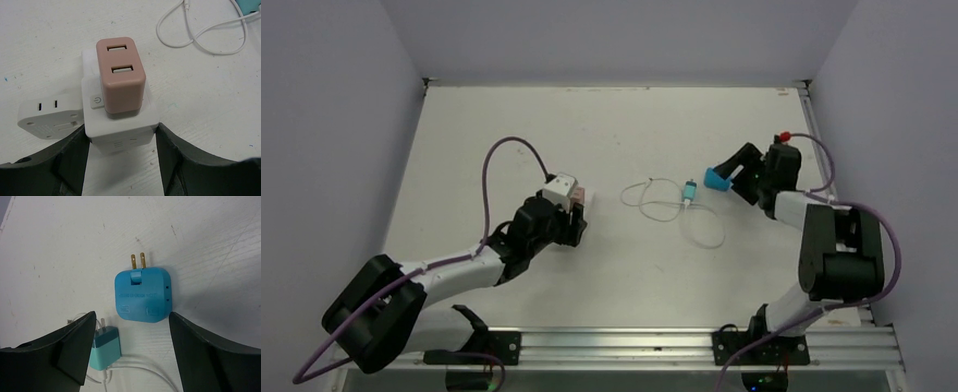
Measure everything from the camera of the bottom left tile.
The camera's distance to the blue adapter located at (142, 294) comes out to 16.7 cm.
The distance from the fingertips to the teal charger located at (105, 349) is 7.9 cm.
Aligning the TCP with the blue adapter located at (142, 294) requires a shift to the right.
